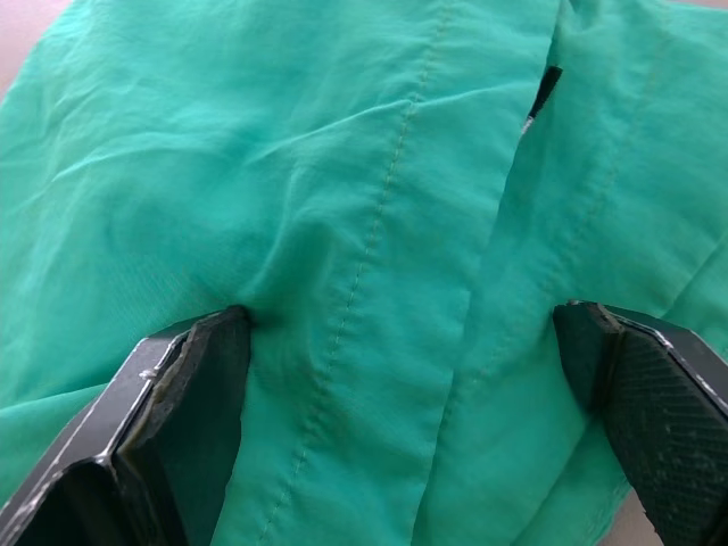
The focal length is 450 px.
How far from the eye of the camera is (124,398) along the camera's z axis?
62 mm

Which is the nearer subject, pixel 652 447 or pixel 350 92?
pixel 652 447

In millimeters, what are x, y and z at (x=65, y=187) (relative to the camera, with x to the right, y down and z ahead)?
(-78, -22, 114)

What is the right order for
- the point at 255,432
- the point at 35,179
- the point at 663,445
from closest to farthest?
the point at 663,445
the point at 255,432
the point at 35,179

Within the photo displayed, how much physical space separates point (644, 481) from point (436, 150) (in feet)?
0.233

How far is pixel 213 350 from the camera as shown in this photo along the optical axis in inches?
3.05

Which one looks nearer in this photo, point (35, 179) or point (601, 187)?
point (601, 187)

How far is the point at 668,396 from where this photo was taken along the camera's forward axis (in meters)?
0.068

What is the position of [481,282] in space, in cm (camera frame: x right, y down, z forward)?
(2.5, 0.3, 9.5)

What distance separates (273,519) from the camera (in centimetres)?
8.6

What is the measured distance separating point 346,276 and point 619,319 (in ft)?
0.170

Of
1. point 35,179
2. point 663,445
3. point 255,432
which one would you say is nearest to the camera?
point 663,445

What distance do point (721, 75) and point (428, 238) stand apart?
79 millimetres

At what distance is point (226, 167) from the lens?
0.106 meters

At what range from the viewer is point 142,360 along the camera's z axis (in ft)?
0.228

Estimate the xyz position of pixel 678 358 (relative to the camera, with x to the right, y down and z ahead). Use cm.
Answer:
(4.8, 1.4, 6.7)

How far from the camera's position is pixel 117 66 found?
0.411 ft

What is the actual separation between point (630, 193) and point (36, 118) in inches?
6.44

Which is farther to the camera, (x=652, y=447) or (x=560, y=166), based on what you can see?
(x=560, y=166)

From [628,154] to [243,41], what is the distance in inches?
4.02

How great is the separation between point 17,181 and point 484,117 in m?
0.130

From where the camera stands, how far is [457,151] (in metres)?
0.093

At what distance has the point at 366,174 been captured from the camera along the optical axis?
0.092 m
